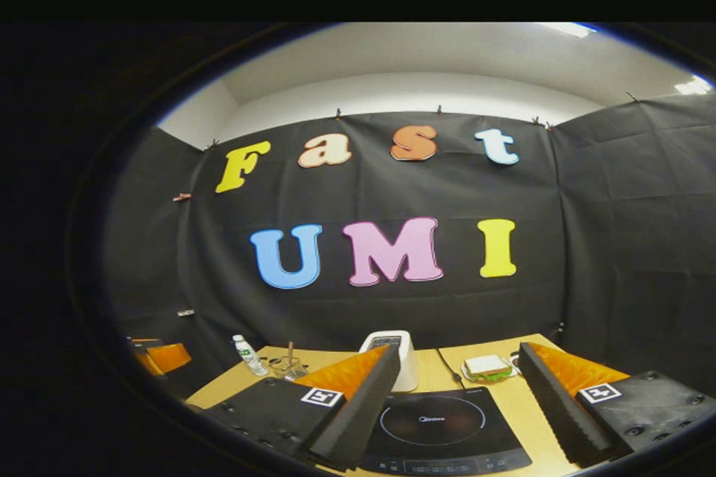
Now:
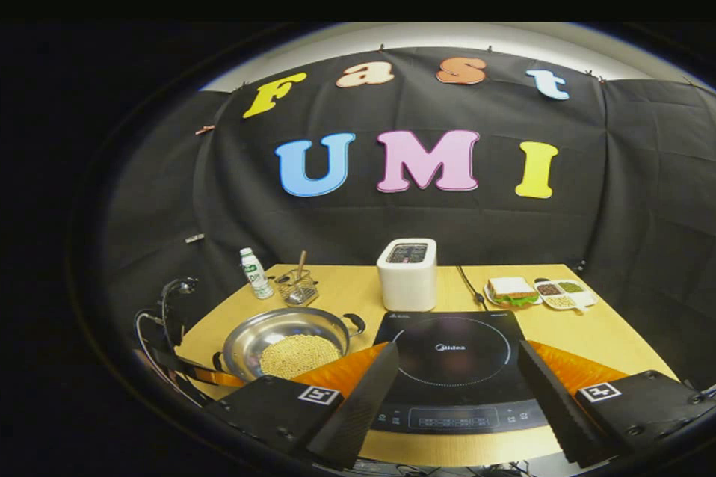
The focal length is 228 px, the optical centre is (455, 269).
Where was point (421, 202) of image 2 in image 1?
[392, 294]
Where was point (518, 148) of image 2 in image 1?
[476, 228]
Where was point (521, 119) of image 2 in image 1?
[475, 194]
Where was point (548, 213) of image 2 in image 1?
[516, 288]
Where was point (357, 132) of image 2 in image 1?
[323, 224]
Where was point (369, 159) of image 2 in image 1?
[338, 253]
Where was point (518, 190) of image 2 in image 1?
[482, 272]
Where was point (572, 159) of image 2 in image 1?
[530, 229]
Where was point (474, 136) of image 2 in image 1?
[433, 223]
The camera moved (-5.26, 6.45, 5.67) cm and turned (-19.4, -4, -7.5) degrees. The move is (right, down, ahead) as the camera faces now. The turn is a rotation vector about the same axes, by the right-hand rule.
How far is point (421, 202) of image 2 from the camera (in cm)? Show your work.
Match in image 1: (392, 294)
Lens distortion: too large to triangulate
Depth by eye ≈ 76.5 cm
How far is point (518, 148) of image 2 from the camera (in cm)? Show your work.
Match in image 1: (476, 228)
Lens distortion: too large to triangulate
Depth by eye ≈ 67.9 cm
